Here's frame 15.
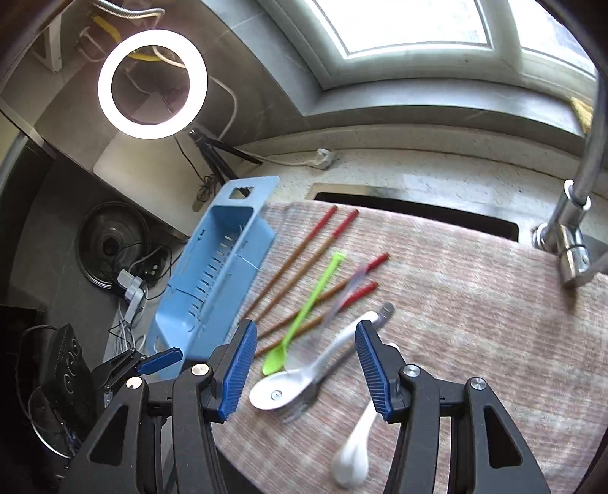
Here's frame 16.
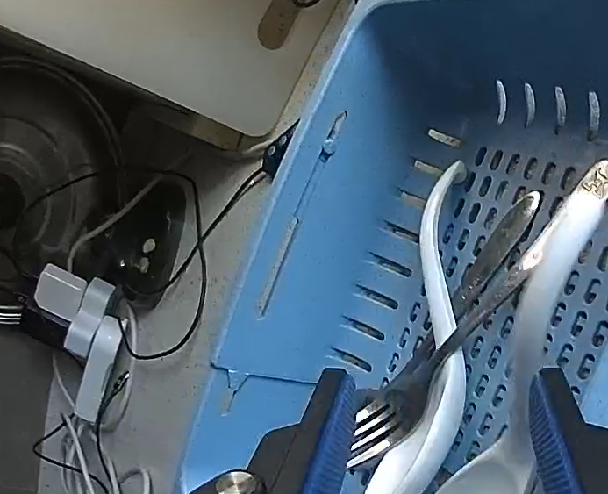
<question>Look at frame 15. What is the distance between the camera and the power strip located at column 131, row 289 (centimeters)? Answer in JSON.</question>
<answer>{"result_cm": 61.1}</answer>
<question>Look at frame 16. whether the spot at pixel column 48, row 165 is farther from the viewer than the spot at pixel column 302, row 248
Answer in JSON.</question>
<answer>{"result": true}</answer>
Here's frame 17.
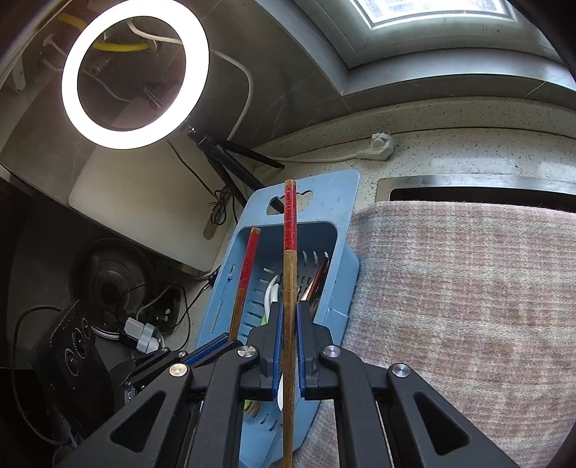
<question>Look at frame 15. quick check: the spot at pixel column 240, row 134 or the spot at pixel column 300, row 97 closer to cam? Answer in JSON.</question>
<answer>{"result": "spot at pixel column 300, row 97"}</answer>
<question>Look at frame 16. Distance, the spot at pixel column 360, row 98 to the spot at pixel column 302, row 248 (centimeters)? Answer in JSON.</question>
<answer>{"result_cm": 7.6}</answer>
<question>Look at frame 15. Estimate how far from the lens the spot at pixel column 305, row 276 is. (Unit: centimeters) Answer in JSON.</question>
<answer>{"result_cm": 30.6}</answer>
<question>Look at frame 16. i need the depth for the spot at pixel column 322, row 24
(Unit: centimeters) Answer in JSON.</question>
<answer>{"result_cm": 41.2}</answer>
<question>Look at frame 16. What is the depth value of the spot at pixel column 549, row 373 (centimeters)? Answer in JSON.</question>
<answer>{"result_cm": 10.6}</answer>
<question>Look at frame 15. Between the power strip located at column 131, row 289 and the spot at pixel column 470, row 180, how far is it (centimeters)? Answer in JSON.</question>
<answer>{"result_cm": 90.6}</answer>
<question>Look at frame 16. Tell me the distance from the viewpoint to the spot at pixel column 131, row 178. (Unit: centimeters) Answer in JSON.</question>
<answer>{"result_cm": 59.2}</answer>
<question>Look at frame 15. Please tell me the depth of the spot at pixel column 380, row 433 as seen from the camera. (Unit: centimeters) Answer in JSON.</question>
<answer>{"result_cm": 17.8}</answer>
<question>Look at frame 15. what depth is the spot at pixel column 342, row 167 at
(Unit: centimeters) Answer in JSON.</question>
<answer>{"result_cm": 40.9}</answer>
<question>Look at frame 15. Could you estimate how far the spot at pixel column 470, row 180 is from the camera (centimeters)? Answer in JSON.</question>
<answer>{"result_cm": 26.6}</answer>
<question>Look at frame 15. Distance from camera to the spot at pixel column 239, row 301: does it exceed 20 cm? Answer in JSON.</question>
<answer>{"result": true}</answer>
